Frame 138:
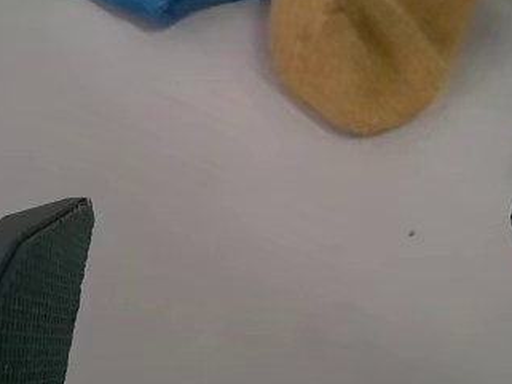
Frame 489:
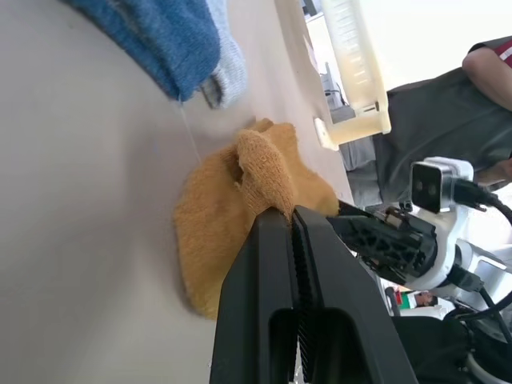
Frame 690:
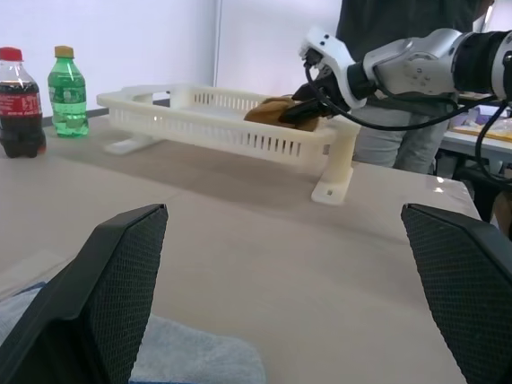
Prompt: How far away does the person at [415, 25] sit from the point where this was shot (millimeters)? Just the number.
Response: 897

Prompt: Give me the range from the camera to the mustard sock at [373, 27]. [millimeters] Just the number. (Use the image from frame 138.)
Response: 221

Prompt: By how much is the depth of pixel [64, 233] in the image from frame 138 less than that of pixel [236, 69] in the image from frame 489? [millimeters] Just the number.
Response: 87

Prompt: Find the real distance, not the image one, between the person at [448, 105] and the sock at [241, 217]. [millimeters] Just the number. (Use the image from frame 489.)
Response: 994

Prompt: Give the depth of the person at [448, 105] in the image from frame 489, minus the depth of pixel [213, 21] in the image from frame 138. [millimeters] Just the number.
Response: 676

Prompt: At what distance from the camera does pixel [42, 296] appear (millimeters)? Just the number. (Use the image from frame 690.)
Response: 60

